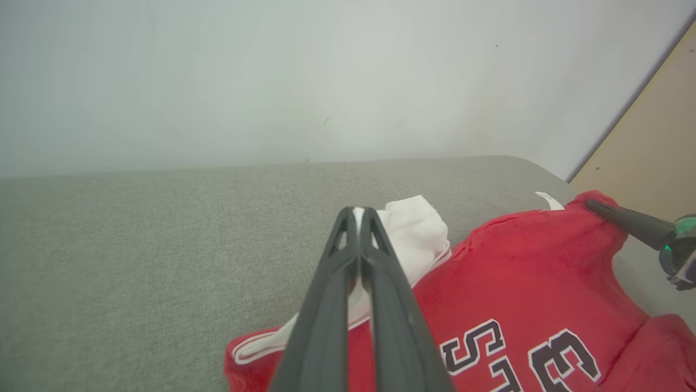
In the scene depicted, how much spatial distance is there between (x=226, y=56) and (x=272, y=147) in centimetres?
16.6

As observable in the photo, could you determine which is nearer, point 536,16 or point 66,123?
point 66,123

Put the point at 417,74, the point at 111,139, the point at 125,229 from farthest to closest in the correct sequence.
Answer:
the point at 417,74 → the point at 111,139 → the point at 125,229

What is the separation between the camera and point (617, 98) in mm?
939

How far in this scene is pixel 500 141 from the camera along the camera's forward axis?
2.596 feet

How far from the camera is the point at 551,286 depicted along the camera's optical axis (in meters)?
0.275

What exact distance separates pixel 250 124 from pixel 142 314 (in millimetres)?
367

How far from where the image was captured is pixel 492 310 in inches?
9.38

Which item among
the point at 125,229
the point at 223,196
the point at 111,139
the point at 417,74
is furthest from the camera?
the point at 417,74

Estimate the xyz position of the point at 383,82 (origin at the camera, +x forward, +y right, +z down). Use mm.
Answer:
(520, 69, -248)

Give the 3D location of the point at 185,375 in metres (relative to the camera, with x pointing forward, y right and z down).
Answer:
(0.148, -0.095, 0.099)

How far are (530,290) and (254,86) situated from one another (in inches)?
18.69

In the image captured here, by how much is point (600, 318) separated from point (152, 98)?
62.6 centimetres

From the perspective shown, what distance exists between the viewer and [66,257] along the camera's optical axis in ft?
0.609

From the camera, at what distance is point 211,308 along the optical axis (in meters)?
0.182

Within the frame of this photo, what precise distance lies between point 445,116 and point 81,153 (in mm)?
707

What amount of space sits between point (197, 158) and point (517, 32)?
2.423 feet

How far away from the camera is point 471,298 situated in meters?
0.244

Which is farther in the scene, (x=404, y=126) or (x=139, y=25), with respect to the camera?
(x=404, y=126)

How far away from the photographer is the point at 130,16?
31.5 centimetres

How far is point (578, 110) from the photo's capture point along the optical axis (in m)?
0.875

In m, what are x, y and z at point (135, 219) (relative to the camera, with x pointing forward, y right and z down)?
(0.229, -0.191, 0.011)

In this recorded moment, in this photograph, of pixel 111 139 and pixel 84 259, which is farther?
pixel 111 139
